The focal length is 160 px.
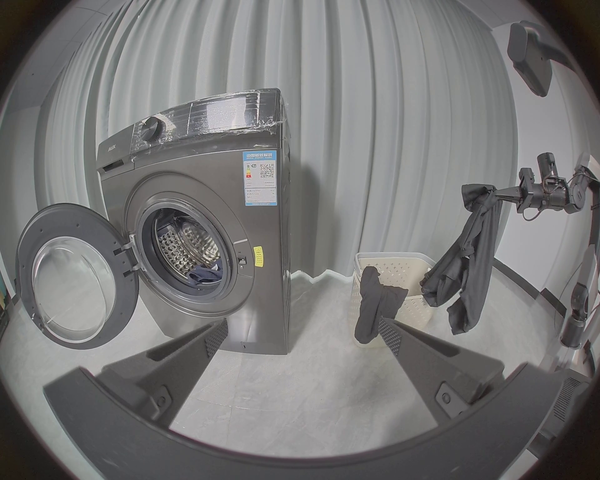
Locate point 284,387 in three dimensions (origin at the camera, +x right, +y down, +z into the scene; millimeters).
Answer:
(-54, 543, 463)

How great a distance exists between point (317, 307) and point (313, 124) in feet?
3.16

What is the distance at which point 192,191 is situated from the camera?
0.32m

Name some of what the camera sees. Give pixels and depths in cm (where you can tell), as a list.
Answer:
- laundry basket (400, 268): 70.7 cm
- drum (188, 243): 67.4 cm
- grey washing machine (206, 250): 71.4 cm
- dark grey garment (472, 250)

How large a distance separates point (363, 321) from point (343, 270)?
596 mm

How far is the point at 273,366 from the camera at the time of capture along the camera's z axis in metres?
0.54

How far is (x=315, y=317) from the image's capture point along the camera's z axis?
2.565 ft

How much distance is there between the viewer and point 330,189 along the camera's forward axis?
33.95 inches

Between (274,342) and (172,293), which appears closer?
(172,293)

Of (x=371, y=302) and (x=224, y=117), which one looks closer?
(x=224, y=117)

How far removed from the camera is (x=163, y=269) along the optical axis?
1.498 feet

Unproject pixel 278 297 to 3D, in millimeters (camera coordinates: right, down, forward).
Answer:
(-57, 160, 435)

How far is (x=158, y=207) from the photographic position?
1.081 ft

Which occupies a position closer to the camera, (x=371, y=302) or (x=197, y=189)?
(x=197, y=189)

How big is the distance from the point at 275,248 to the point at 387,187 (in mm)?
803

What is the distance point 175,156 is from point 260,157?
198 millimetres

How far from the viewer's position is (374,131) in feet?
2.34

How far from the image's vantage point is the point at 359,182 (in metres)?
0.83
